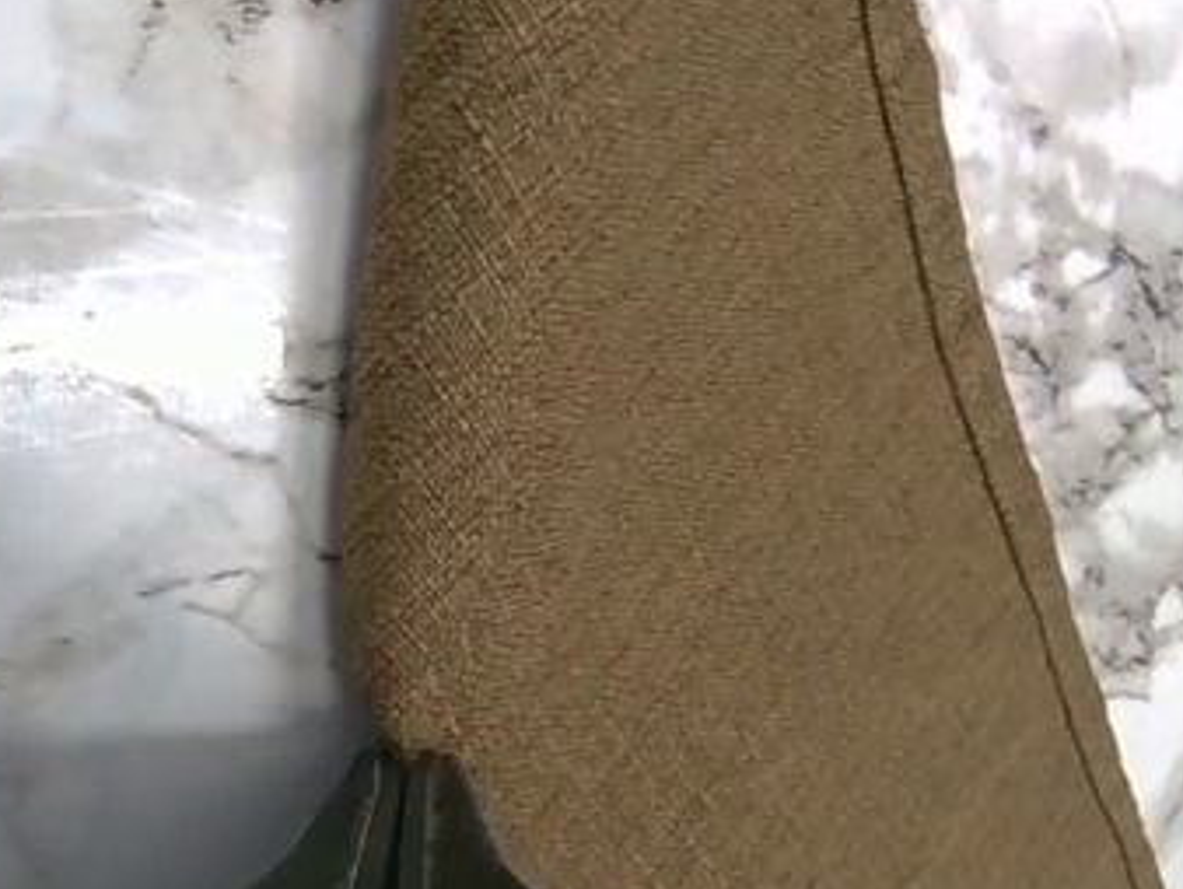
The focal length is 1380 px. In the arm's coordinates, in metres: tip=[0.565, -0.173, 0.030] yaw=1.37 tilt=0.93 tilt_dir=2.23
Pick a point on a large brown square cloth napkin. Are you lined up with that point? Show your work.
Large brown square cloth napkin: pixel (701, 540)
Where the gripper would land if lowered vertically: (382, 771)
Gap right in the image ≈ 0.050 m
Gap up in the image ≈ 0.021 m
Image right, in the arm's axes = (cos(yaw), sin(yaw)) = (cos(1.37), sin(1.37)) = (0.199, 0.980)
Image up, in the arm's axes = (-sin(yaw), cos(yaw)) = (-0.980, 0.199)
Move = gap right * image right + gap up * image up = 0.050 * (0.199, 0.980) + 0.021 * (-0.980, 0.199) = (-0.011, 0.053) m
New position = tip + move = (0.565, -0.173) + (-0.011, 0.053) = (0.554, -0.120) m
Length of the move = sqrt((-0.011)^2 + 0.053^2) = 0.054 m
Lined up (within 0.02 m)? 0.054 >= 0.02, so no
